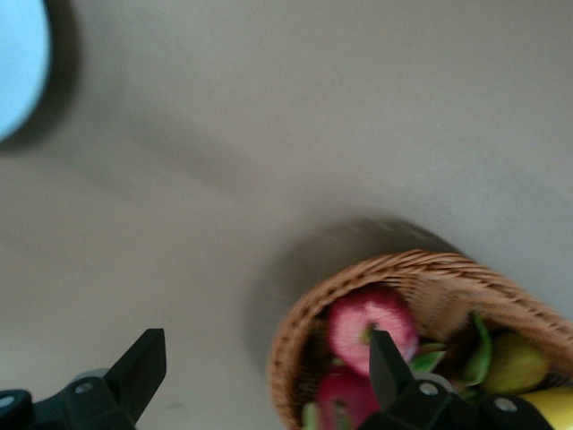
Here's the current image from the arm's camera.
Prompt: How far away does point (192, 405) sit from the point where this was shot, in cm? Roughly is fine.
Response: 40 cm

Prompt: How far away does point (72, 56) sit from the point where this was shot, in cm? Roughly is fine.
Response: 29 cm

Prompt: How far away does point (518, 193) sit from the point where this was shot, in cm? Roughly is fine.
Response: 32 cm

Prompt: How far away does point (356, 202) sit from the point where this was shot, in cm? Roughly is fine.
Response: 33 cm

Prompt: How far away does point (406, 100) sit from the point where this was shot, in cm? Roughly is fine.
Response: 30 cm

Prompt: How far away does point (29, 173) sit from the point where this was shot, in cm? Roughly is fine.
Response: 32 cm

